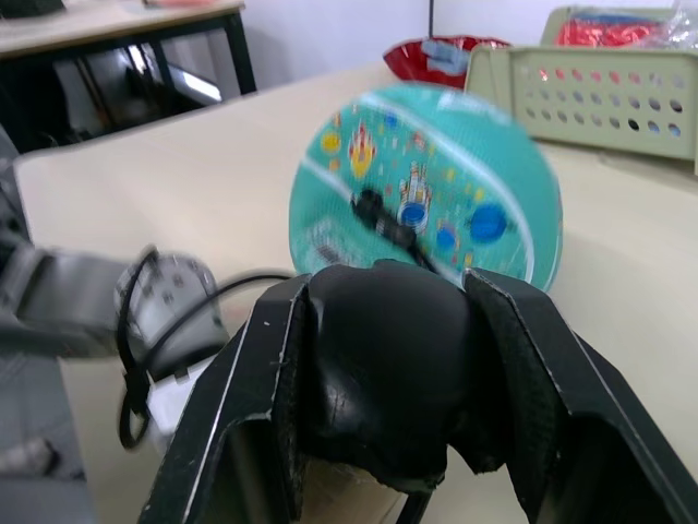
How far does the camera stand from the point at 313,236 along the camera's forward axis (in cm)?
27.1

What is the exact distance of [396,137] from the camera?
246mm

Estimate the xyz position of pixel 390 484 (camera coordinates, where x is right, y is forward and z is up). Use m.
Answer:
(0.006, 0.064, -0.034)

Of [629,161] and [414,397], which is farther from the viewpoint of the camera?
[629,161]

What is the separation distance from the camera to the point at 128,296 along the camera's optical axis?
0.790 ft

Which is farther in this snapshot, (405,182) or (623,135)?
(623,135)

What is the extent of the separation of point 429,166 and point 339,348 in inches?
7.07

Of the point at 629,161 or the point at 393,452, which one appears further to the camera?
the point at 629,161

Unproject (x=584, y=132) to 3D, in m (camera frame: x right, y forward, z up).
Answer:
(0.261, 0.475, 0.139)

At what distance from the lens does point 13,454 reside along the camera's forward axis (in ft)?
3.221

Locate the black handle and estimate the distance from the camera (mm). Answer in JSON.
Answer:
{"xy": [381, 360], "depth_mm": 68}

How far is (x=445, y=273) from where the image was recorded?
0.234m

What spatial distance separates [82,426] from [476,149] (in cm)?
29.3

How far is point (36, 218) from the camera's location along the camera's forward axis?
493mm

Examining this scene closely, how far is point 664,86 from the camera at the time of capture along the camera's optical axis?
0.412 meters

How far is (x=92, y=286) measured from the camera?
0.255 metres

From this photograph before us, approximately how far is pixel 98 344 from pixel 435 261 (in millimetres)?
210

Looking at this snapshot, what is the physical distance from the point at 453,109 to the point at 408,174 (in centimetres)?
4.1
